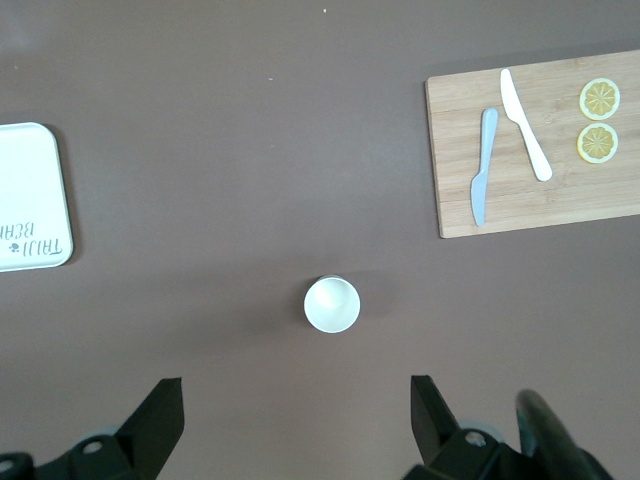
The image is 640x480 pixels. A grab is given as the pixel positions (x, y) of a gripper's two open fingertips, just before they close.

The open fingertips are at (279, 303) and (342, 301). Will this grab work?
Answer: No

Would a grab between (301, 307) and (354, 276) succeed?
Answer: Yes

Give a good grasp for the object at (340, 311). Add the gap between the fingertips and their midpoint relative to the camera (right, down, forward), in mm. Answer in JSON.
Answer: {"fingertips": [[300, 300], [362, 297]], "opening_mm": 90, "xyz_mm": [14, 83, 561]}

